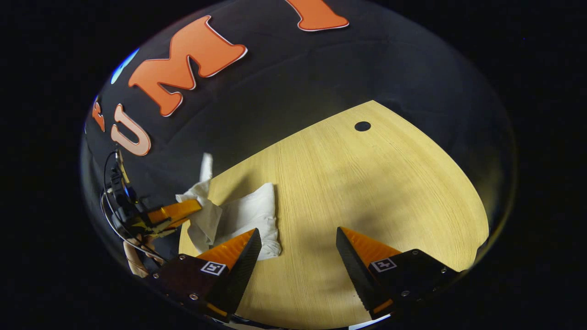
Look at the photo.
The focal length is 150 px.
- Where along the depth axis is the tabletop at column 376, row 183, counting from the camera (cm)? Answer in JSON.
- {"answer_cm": 29.8}
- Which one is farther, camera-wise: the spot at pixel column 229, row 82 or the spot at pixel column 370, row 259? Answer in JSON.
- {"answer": "spot at pixel column 229, row 82"}
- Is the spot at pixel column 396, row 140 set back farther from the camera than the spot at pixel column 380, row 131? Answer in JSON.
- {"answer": false}
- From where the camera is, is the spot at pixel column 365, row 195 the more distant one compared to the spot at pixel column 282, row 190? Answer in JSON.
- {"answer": false}
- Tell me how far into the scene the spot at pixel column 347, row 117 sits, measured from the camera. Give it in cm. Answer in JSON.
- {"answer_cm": 50.7}
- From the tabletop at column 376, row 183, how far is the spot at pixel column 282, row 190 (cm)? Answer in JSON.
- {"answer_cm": 26.1}
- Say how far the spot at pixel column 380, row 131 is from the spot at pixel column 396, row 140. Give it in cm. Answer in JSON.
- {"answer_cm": 7.1}
